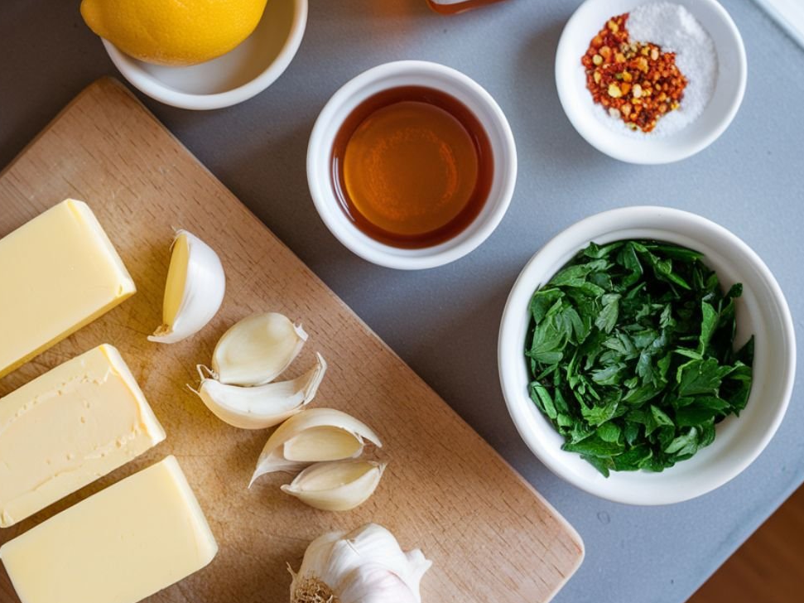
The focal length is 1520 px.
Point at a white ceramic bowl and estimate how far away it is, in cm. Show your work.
Pixel: (748, 319)
Edges: (572, 483), (742, 242)
Apparent size = sqrt((742 - 572)**2 + (483 - 242)**2) = 295 px
True size ~ 11.7 cm
Depth = focal length * true size / apparent size = 1520 * 11.7 / 295 = 60.3 cm
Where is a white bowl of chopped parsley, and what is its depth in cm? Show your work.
Pixel: (647, 355)
Edges: (570, 227), (721, 483)
Apparent size = sqrt((721 - 570)**2 + (483 - 227)**2) = 297 px
True size ~ 12.0 cm
Depth = focal length * true size / apparent size = 1520 * 12.0 / 297 = 61.4 cm
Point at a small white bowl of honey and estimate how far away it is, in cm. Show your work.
Pixel: (411, 164)
Edges: (309, 176), (513, 152)
Apparent size = sqrt((513 - 309)**2 + (176 - 152)**2) = 205 px
True size ~ 8.6 cm
Depth = focal length * true size / apparent size = 1520 * 8.6 / 205 = 63.8 cm
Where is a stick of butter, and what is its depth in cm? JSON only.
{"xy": [23, 294], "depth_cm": 61.9}
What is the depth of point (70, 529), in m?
0.618
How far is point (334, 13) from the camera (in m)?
0.654
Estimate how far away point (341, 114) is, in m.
0.628
